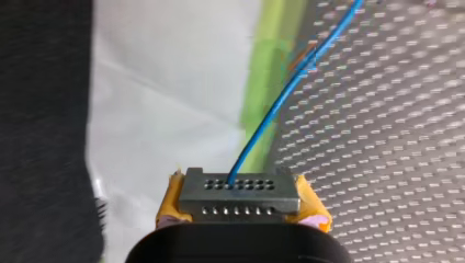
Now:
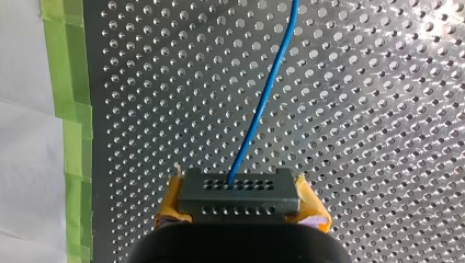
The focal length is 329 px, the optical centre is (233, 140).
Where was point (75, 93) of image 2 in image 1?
[260, 111]
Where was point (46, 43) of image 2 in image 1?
[246, 64]
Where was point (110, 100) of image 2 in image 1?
[292, 121]
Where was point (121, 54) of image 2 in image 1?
[316, 81]
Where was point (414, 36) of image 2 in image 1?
out of view
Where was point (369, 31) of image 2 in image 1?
out of view
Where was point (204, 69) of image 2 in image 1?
[403, 105]
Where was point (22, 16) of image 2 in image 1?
[229, 38]
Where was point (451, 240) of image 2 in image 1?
out of view
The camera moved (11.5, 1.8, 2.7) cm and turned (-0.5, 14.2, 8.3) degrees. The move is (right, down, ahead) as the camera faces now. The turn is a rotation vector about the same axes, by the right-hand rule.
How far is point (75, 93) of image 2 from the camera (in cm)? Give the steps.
Same point in image 1: (260, 111)
Lens distortion: small
Corrected for the turn = (260, 111) rotated by (0.5, -14.2, -8.3) degrees = (173, 110)
Parallax in x = 173 − 75 = 98 px
Pixels from centre = 173 − 233 = -60 px
Depth = (focal length × move right − pixels from centre × move ahead) / parallax = (329 × 11.5 − (-60) × 2.7) / 98 = (3783.5 − (-162)) / 98 = 3945.5 / 98 = 40.3 cm
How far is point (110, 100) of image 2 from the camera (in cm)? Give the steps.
Same point in image 1: (292, 121)
Lens distortion: small
Corrected for the turn = (292, 121) rotated by (0.5, -14.2, -8.3) degrees = (207, 116)
Parallax in x = 207 − 110 = 97 px
Pixels from centre = 207 − 233 = -26 px
Depth = (focal length × move right − pixels from centre × move ahead) / parallax = (329 × 11.5 − (-26) × 2.7) / 97 = (3783.5 − (-70.2)) / 97 = 3853.7 / 97 = 39.7 cm
